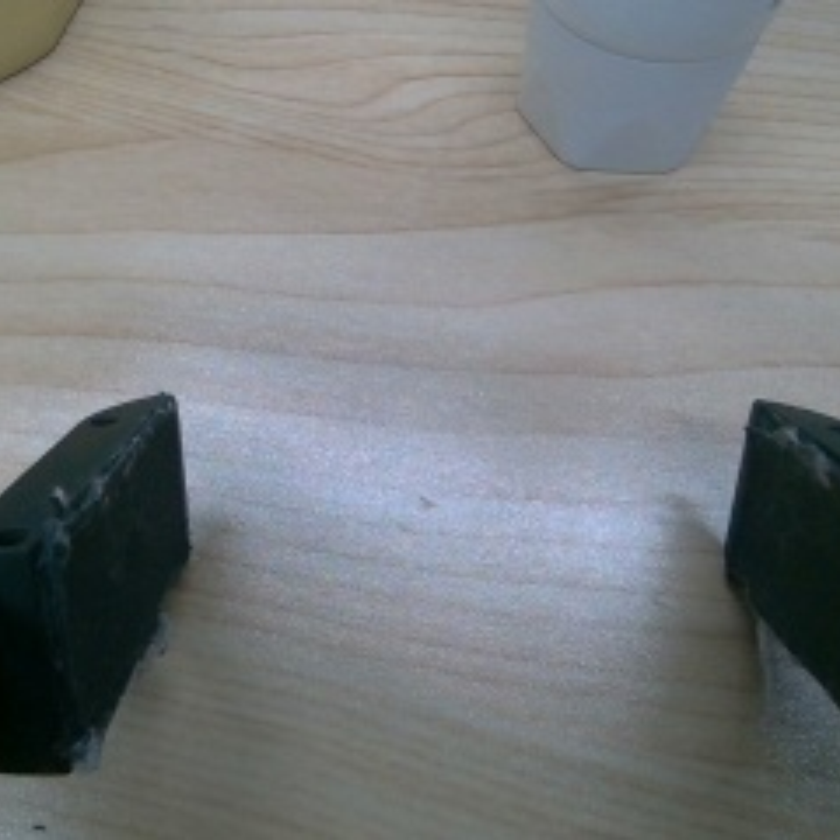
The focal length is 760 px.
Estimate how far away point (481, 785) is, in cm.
9.1
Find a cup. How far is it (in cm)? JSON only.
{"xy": [635, 61], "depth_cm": 11.4}
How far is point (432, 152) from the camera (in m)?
0.138
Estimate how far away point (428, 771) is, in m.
0.091
